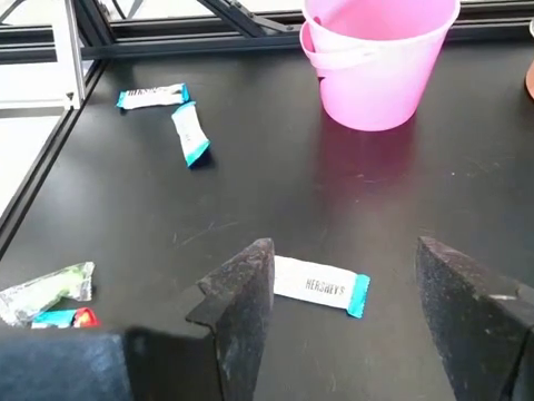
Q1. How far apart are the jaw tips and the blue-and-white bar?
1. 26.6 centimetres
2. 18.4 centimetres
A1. 2

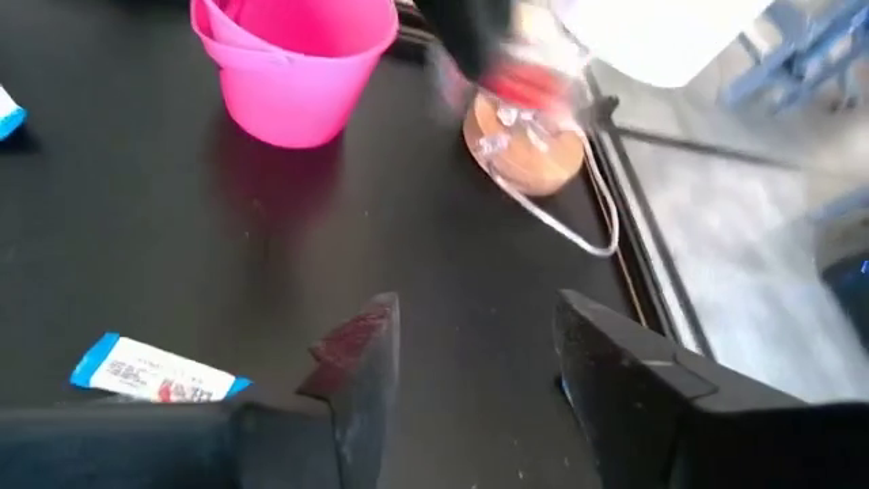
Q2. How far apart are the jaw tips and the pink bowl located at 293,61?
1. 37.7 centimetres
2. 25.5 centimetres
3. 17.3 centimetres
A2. 2

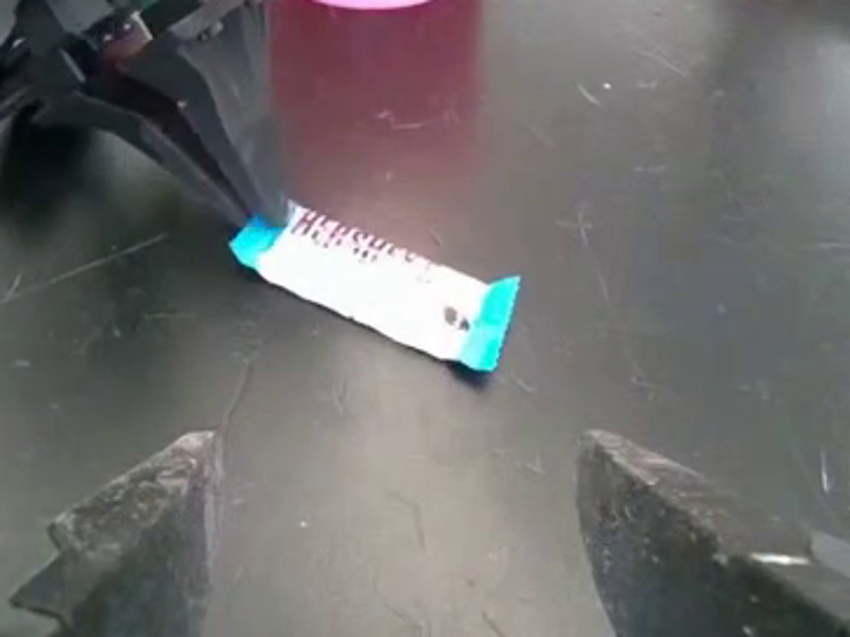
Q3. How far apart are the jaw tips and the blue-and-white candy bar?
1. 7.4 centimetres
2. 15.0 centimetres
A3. 2

